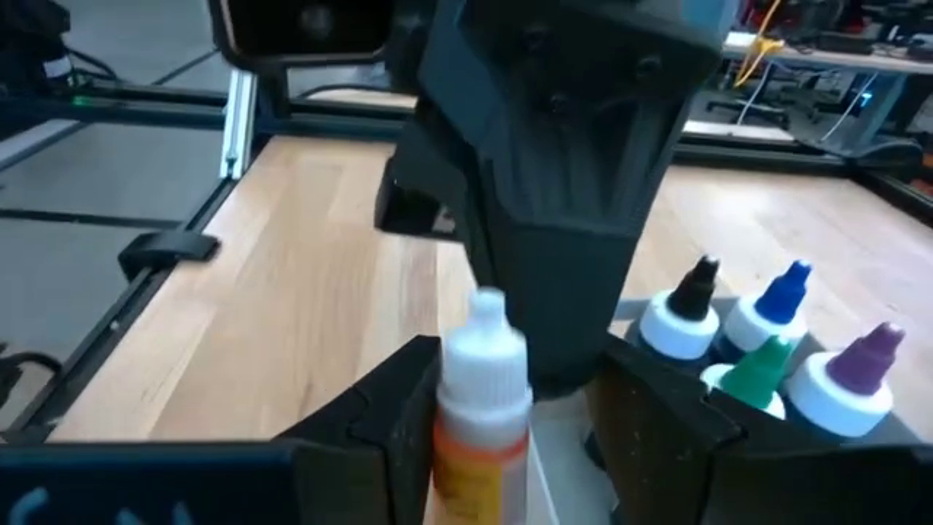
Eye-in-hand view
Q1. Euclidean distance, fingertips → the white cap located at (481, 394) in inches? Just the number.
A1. 1.2

